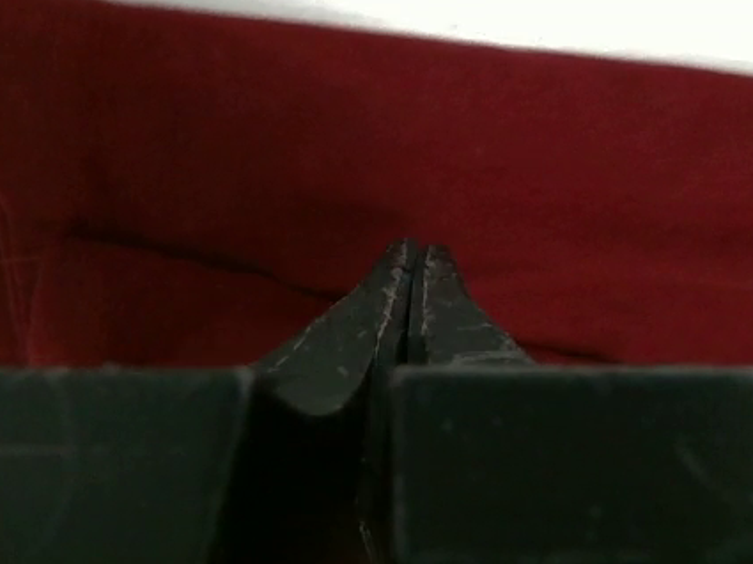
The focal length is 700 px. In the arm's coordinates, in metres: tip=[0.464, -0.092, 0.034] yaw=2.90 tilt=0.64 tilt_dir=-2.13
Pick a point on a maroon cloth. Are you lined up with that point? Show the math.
Maroon cloth: at (195, 174)
Going straight down, the gripper lands at: (406, 232)
Gap right in the image: about -0.046 m
Gap up in the image: about 0.016 m
Image right, in the arm's axes = (cos(yaw), sin(yaw)) = (cos(2.90), sin(2.90)) = (-0.971, 0.239)
Image up, in the arm's axes = (-sin(yaw), cos(yaw)) = (-0.239, -0.971)
Move = gap right * image right + gap up * image up = -0.046 * (-0.971, 0.239) + 0.016 * (-0.239, -0.971) = (0.041, -0.027) m
Target = tip + move = (0.464, -0.092) + (0.041, -0.027) = (0.505, -0.119) m
Distance to move = sqrt(0.041^2 + (-0.027)^2) = 0.049 m
Lined up (within 0.02 m)? 0.049 >= 0.02, so no
